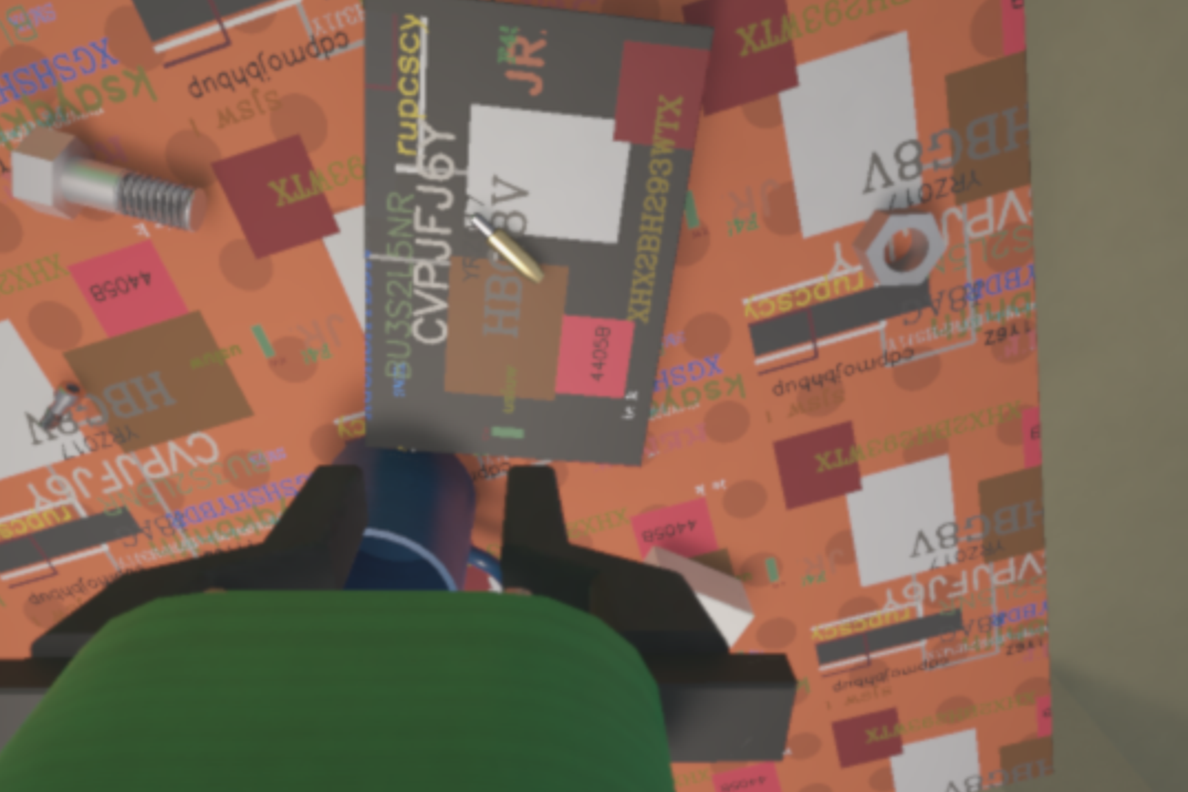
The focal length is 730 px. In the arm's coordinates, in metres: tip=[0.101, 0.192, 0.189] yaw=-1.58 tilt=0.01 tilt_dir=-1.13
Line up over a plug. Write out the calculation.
Plug: at (509, 248)
Spot straight below the gripper: (492, 259)
Error right in the picture ≈ 0.008 m
Error up in the picture ≈ 0.007 m
Picture right, in the arm's axes = (cos(yaw), sin(yaw)) = (cos(-1.58), sin(-1.58)) = (-0.009, -1.000)
Picture up, in the arm's axes = (-sin(yaw), cos(yaw)) = (1.000, -0.009)
Move = error right · picture right + error up · picture up = 0.008 · (-0.009, -1.000) + 0.007 · (1.000, -0.009) = (0.007, -0.008) m
Target = tip + move = (0.101, 0.192) + (0.007, -0.008) = (0.108, 0.184) m
Distance to move = √(0.007² + (-0.008)²) = 0.011 m
Lined up to begin with (within 0.02 m)? 0.011 < 0.02, so yes
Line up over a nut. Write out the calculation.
Nut: at (916, 253)
Spot straight below the gripper: (492, 259)
Error right in the picture ≈ 0.197 m
Error up in the picture ≈ 0.000 m
Picture right, in the arm's axes = (cos(yaw), sin(yaw)) = (cos(-1.58), sin(-1.58)) = (-0.009, -1.000)
Picture up, in the arm's axes = (-sin(yaw), cos(yaw)) = (1.000, -0.009)
Move = error right · picture right + error up · picture up = 0.197 · (-0.009, -1.000) + 0.000 · (1.000, -0.009) = (-0.002, -0.197) m
Target = tip + move = (0.101, 0.192) + (-0.002, -0.197) = (0.099, -0.005) m
Distance to move = √((-0.002)² + (-0.197)²) = 0.197 m
Lined up to begin with (within 0.02 m)? 0.197 ≥ 0.02, so no
